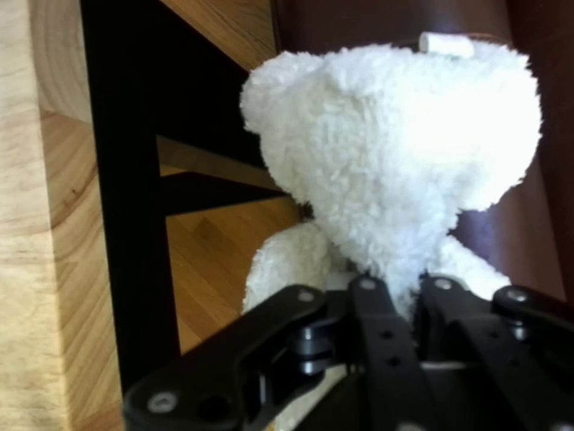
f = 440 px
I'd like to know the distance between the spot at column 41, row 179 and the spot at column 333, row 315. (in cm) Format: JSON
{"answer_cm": 12.7}
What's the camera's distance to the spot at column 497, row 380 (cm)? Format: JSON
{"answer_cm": 8.2}
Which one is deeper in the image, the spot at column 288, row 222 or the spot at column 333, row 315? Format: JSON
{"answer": "spot at column 288, row 222"}
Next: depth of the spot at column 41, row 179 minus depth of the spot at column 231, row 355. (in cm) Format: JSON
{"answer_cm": 7.6}
